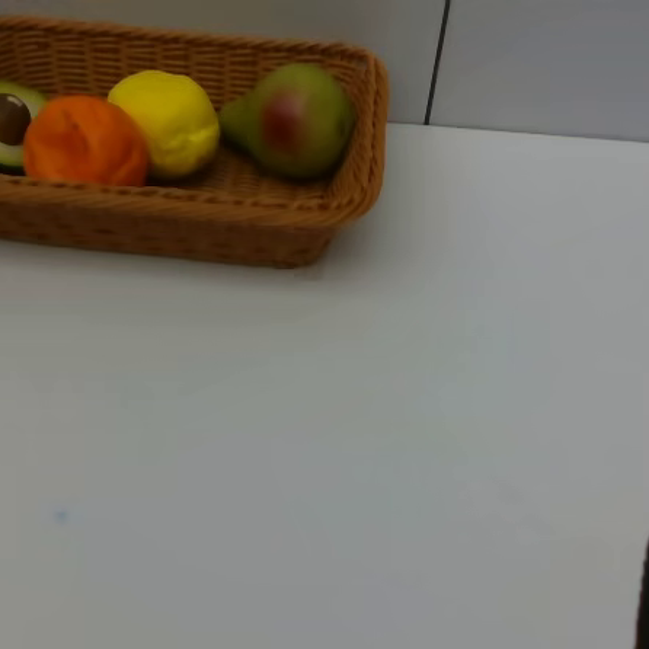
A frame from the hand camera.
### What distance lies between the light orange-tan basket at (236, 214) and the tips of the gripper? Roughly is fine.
The gap is 37 centimeters.

